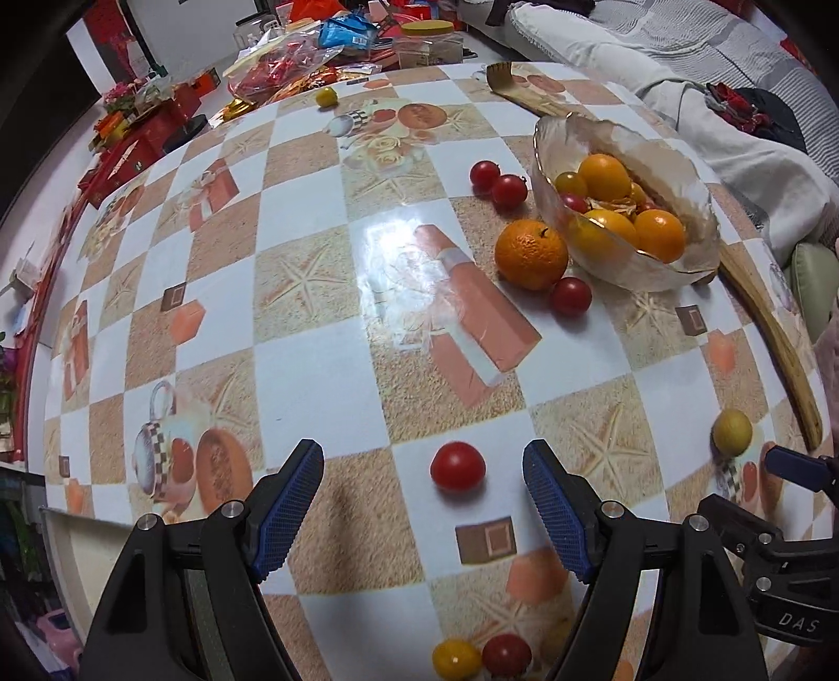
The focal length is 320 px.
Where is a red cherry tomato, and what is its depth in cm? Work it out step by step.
Location: (458, 467)
Endpoints: (430, 476), (484, 459)
Size in the image = √((484 − 430)² + (476 − 459)²) = 57 px
Real size ≈ 2.2 cm
Distance from the camera = focal length × real size / size in the image = 320 × 2.2 / 57 = 12.4 cm
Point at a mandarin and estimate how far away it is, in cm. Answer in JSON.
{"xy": [531, 254], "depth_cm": 13.8}
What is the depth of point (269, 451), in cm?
14.2
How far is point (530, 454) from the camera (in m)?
0.109
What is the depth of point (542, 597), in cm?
11.2
